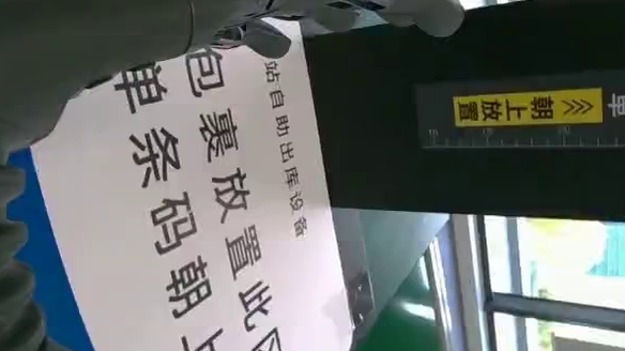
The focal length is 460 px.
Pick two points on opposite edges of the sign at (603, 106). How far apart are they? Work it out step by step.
True size ≈ 4.5 cm
Endpoints: (603, 70), (603, 146)
Apparent size = 146 - 70 = 76 px
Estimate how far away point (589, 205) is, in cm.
28.3
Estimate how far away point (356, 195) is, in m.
0.372
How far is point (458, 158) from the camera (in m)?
0.319
